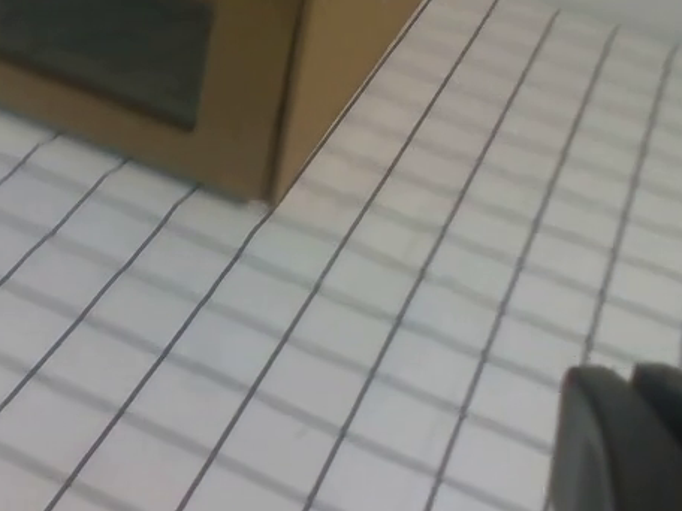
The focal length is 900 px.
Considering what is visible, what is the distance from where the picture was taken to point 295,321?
1.526 ft

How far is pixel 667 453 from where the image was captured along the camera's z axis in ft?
0.27

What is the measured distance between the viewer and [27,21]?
51.2 centimetres

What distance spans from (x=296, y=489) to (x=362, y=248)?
164mm

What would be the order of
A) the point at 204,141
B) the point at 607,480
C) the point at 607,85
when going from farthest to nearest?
1. the point at 607,85
2. the point at 204,141
3. the point at 607,480

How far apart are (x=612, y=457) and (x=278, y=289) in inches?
15.93

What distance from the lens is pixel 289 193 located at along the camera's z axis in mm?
540

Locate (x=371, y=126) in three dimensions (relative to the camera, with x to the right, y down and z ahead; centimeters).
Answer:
(2.0, -8.6, 60.5)

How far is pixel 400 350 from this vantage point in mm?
463

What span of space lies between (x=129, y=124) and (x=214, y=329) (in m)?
0.15

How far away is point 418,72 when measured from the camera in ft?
2.17

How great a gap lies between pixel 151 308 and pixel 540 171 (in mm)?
278

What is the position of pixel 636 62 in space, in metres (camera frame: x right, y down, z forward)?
(0.227, -0.150, 0.720)

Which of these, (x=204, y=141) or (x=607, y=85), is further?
(x=607, y=85)

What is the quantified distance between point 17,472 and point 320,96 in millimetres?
270

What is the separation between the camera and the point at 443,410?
17.30 inches

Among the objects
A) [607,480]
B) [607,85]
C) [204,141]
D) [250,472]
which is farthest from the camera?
[607,85]

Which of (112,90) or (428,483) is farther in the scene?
(112,90)

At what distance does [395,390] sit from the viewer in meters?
0.44

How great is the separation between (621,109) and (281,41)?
1.015 feet

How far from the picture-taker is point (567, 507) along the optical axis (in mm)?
108

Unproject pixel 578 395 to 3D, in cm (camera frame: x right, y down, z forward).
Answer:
(2.7, 1.6, 10.7)
